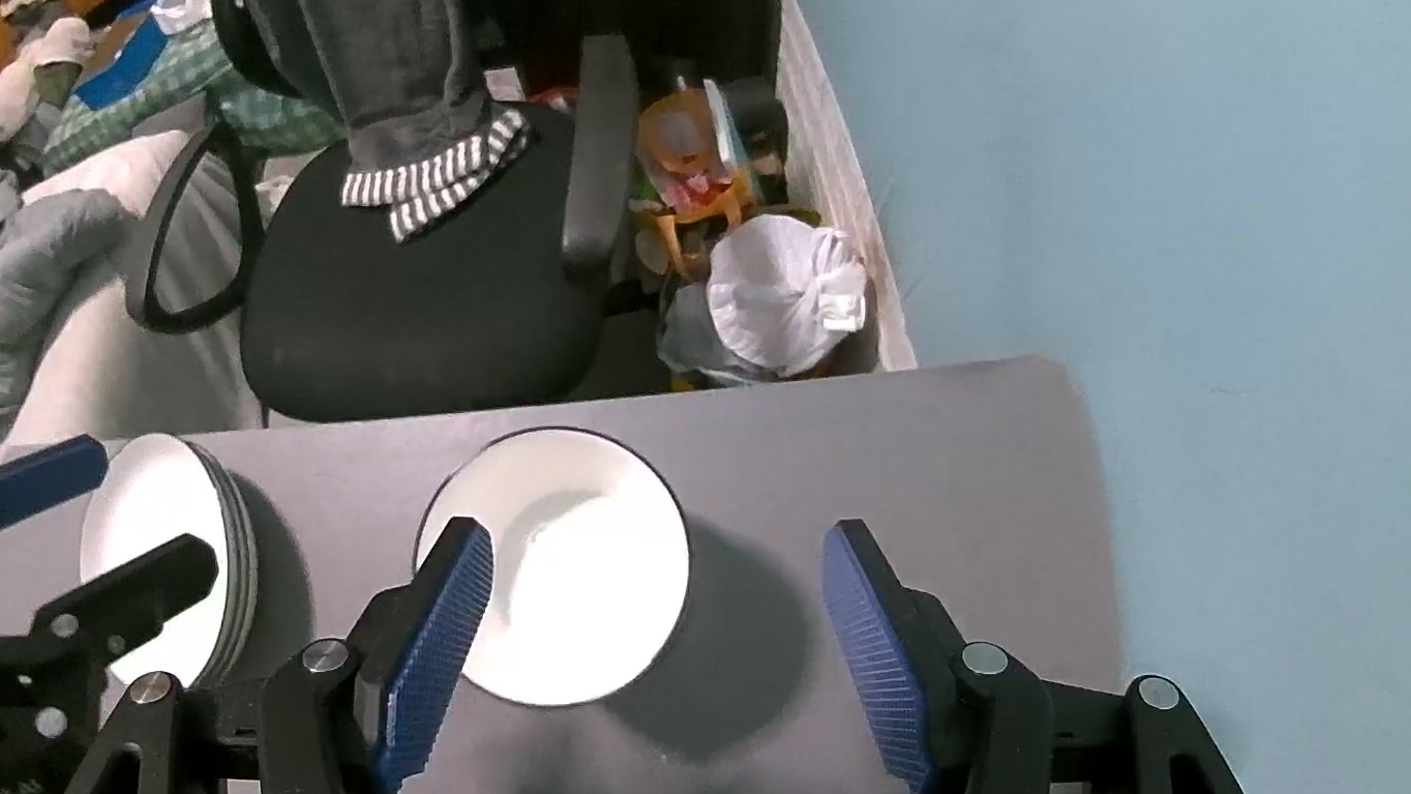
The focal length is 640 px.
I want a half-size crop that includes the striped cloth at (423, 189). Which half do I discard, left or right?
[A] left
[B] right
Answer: [B] right
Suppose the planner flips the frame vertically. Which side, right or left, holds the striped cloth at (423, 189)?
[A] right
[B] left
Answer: [B] left
